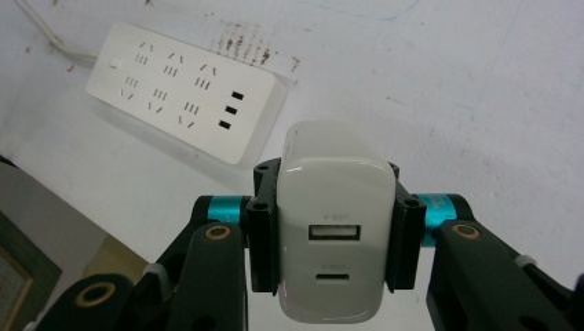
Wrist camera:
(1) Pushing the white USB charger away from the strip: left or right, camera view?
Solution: Right
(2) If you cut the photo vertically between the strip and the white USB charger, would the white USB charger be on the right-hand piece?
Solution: Yes
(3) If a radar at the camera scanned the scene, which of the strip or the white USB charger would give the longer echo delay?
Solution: The strip
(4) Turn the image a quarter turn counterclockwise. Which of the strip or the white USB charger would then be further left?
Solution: The strip
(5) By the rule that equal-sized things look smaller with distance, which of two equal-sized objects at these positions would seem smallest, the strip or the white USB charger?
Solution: The strip
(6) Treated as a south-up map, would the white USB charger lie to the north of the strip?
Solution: Yes
